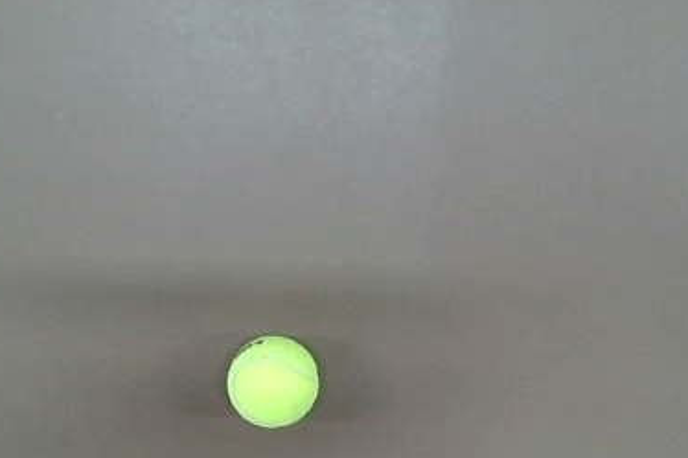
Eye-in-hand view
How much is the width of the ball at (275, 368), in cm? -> 6.5
